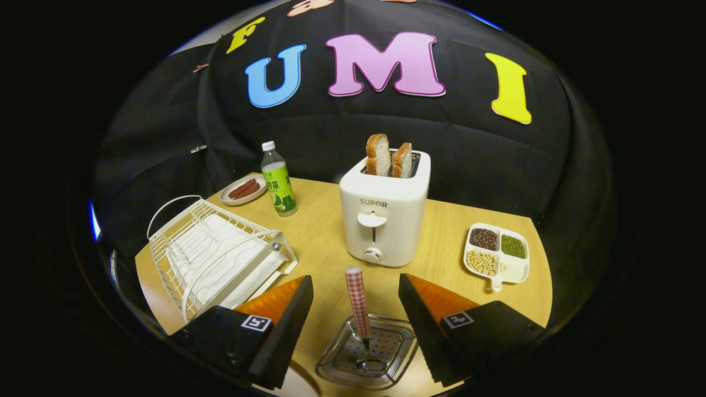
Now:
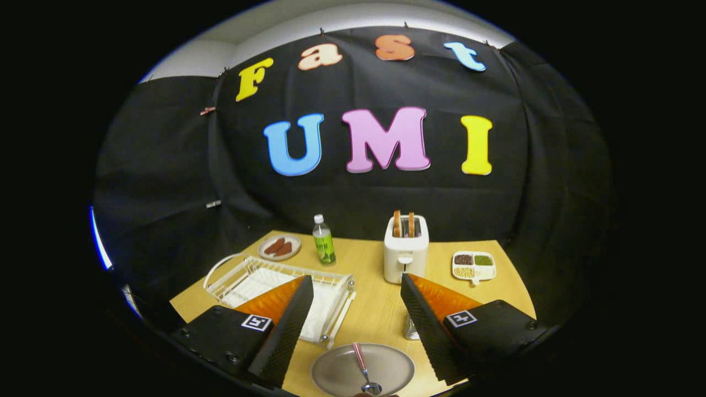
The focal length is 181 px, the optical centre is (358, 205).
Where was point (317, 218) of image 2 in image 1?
[268, 144]
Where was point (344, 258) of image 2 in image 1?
[307, 209]
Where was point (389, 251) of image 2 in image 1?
[346, 198]
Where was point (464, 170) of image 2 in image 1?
[495, 109]
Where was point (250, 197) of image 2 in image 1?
[234, 141]
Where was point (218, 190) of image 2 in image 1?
[203, 135]
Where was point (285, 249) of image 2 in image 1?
[248, 192]
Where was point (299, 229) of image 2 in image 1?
hidden
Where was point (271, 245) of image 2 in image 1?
[238, 188]
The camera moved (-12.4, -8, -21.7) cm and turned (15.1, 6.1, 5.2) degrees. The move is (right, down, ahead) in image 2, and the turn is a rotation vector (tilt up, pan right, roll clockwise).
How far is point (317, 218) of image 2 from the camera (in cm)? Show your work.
Same point in image 1: (268, 144)
Lens distortion: too large to triangulate
Depth by eye ≈ 56.4 cm
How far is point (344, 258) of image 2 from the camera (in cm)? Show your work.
Same point in image 1: (307, 209)
Lens distortion: too large to triangulate
Depth by eye ≈ 64.8 cm
